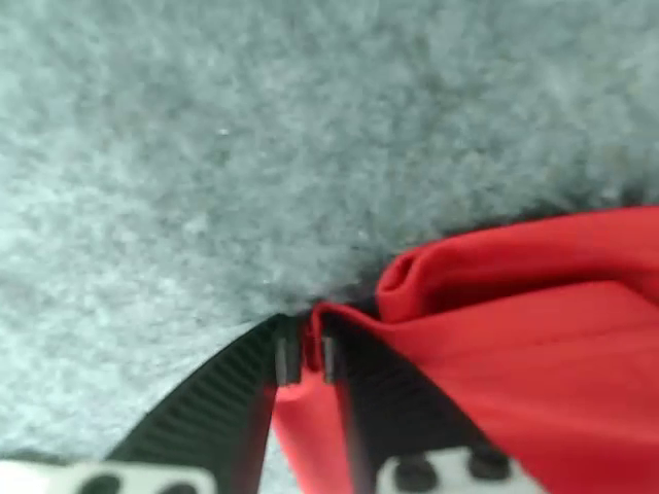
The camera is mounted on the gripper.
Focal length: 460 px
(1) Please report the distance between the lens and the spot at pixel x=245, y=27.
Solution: 8.5 cm
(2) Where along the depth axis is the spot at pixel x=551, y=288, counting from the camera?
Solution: 11.4 cm
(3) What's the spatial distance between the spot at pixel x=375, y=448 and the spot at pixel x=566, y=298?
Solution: 6.1 cm
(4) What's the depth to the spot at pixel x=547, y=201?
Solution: 11.4 cm
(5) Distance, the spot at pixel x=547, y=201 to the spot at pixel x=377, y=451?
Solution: 7.2 cm
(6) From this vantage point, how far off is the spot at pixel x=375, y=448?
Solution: 8.4 cm
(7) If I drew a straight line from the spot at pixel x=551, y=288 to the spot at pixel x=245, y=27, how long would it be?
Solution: 9.0 cm
